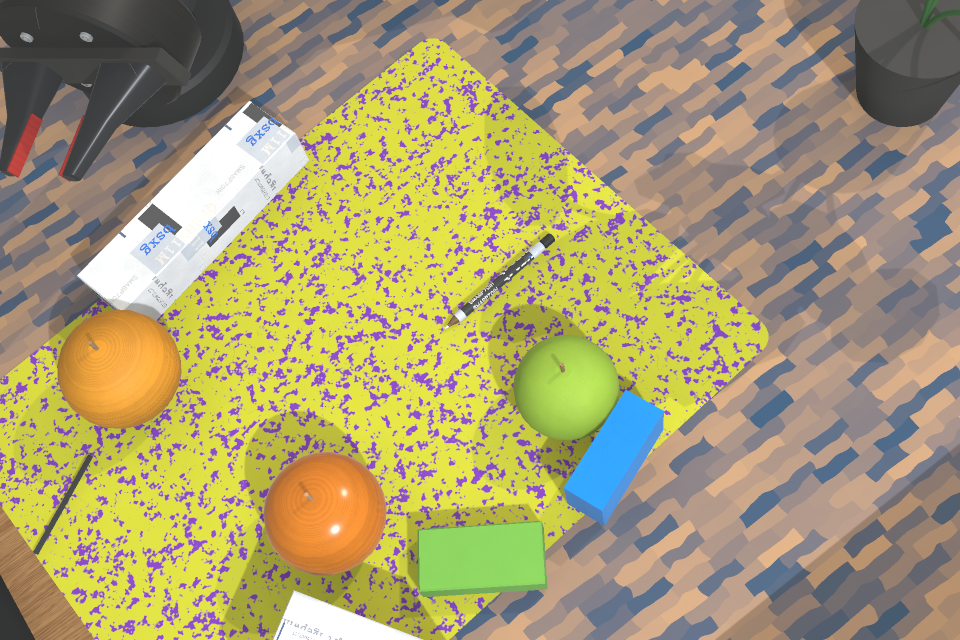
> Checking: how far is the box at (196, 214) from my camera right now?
32.4 inches.
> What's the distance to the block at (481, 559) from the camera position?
28.4 inches.
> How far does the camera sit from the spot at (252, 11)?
36.9 inches.
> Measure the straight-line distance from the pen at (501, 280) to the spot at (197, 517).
10.0 inches.
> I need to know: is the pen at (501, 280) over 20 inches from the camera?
Yep.
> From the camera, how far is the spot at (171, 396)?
30.9 inches.
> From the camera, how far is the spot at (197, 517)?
30.6 inches.
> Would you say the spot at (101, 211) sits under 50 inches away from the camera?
Yep.
